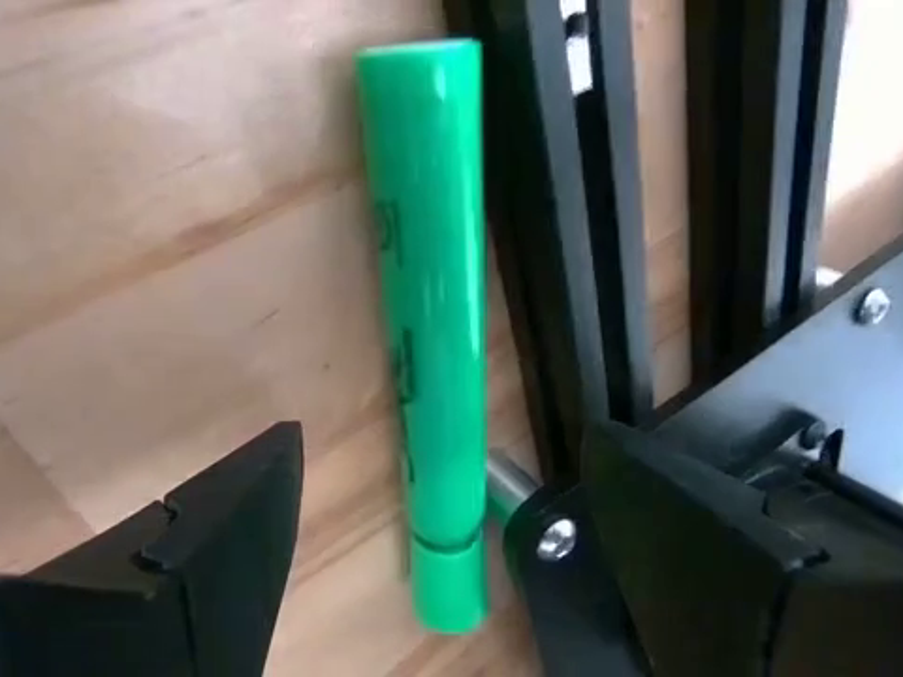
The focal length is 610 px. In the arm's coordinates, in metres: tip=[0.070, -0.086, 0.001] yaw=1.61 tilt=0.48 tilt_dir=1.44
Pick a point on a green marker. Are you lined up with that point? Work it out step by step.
Green marker: at (427, 320)
Spot straight below the gripper: (439, 429)
Offset right in the picture ≈ -0.003 m
Offset up in the picture ≈ 0.022 m
Picture right, in the arm's axes = (cos(yaw), sin(yaw)) = (cos(1.61), sin(1.61)) = (-0.039, 0.999)
Picture up, in the arm's axes = (-sin(yaw), cos(yaw)) = (-0.999, -0.039)
Move = offset right · picture right + offset up · picture up = -0.003 · (-0.039, 0.999) + 0.022 · (-0.999, -0.039) = (-0.022, -0.004) m
New position = tip + move = (0.070, -0.086) + (-0.022, -0.004) = (0.048, -0.090) m
Distance to move = √((-0.022)² + (-0.004)²) = 0.022 m
Lined up (within 0.02 m)? 0.022 ≥ 0.02, so no
